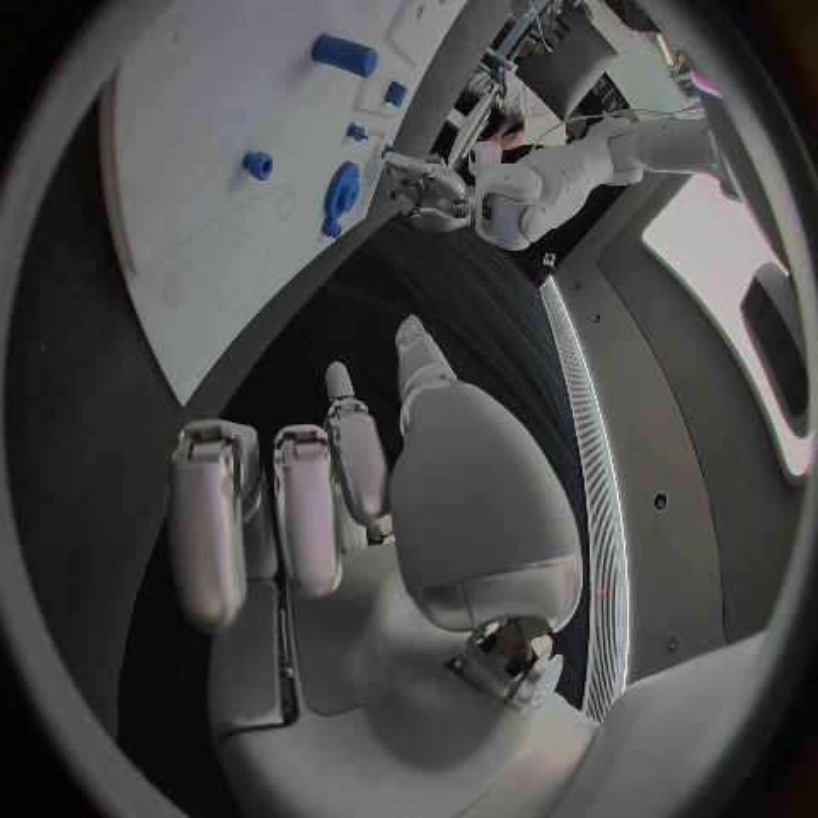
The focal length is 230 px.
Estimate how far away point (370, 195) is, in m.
0.334
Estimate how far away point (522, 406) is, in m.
1.061
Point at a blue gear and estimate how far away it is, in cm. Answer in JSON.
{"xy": [345, 188], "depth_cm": 21.3}
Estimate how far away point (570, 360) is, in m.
1.766
